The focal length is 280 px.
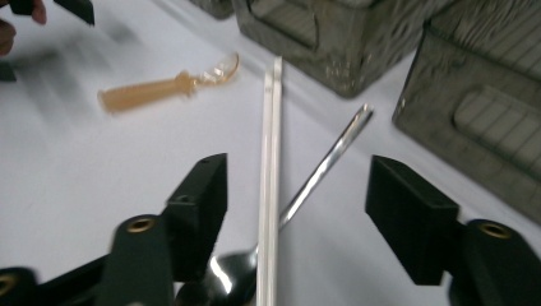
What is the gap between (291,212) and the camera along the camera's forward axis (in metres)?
0.176

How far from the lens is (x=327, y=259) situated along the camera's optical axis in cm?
15.8

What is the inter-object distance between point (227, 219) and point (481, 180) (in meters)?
0.156

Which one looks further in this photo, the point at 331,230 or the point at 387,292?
the point at 331,230

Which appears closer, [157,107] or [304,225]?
[304,225]

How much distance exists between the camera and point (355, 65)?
191 millimetres

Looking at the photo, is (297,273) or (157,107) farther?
(157,107)

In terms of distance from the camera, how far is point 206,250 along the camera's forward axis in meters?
0.077

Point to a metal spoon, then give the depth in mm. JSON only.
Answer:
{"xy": [324, 163], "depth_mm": 191}

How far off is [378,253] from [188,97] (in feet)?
0.639

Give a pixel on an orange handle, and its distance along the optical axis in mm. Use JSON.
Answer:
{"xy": [152, 91], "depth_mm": 244}

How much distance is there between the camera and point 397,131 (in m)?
0.196

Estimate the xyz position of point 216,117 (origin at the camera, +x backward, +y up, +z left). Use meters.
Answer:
(-0.230, 0.029, 0.044)

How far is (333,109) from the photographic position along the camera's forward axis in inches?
8.50

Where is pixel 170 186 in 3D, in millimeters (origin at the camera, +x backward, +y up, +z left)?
(-200, -24, 72)

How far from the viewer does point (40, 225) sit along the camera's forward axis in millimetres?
199

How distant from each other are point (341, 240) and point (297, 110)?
0.105 metres

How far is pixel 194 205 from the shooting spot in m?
0.069

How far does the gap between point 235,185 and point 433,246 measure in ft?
0.452
